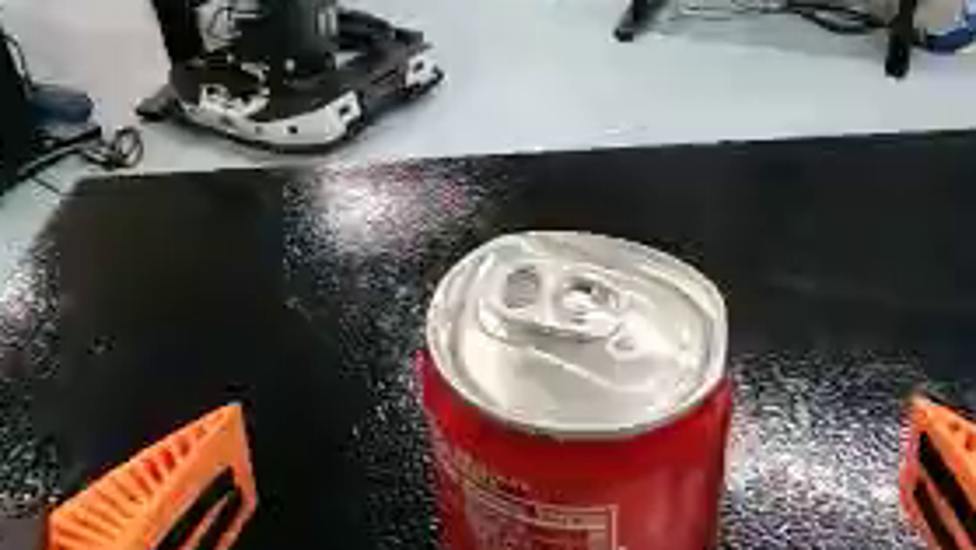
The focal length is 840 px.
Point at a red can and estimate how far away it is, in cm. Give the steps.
Pixel: (571, 369)
Endpoints: (439, 497), (718, 497)
Size in pixels = 718 - 439 = 279 px
Real size ≈ 4.9 cm
Depth = focal length * real size / size in pixels = 840 * 4.9 / 279 = 14.8 cm
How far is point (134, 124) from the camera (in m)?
2.226
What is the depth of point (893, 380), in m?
0.290
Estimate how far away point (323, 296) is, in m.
0.324
